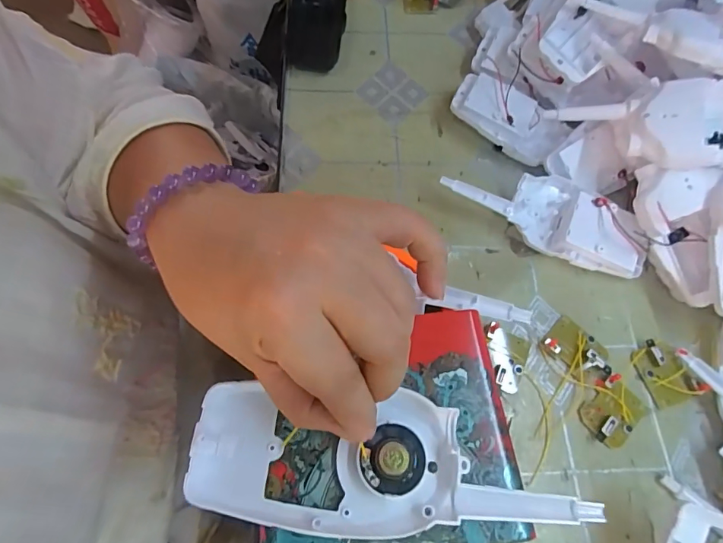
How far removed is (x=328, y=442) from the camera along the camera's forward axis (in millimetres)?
203

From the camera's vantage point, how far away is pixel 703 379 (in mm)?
309

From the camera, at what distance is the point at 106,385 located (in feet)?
0.84

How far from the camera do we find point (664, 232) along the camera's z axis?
31.8cm

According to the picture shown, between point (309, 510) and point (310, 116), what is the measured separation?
325 mm

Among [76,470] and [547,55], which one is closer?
[76,470]

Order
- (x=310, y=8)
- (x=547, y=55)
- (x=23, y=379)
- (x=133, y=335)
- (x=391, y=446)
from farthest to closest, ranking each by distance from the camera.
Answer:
(x=310, y=8) → (x=547, y=55) → (x=133, y=335) → (x=23, y=379) → (x=391, y=446)

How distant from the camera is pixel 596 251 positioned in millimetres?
334

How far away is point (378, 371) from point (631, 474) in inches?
9.23

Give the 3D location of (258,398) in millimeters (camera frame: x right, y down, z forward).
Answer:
(-47, 58, 206)

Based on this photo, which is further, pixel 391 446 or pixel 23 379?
pixel 23 379

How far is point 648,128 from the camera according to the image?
0.32 meters

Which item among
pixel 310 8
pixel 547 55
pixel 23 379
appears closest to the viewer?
pixel 23 379

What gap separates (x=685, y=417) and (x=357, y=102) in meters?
0.36

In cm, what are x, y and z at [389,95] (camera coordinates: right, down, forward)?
(2.7, -16.6, 41.9)

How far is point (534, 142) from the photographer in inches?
15.77

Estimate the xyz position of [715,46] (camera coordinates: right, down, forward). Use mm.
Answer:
(244, -154, 302)

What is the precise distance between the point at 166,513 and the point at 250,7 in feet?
2.42

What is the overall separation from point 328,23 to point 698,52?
33.0 cm

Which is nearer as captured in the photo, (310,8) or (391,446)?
(391,446)

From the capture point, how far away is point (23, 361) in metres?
0.21

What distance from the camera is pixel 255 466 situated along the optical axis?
0.639ft

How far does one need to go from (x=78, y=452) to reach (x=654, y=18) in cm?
46.5
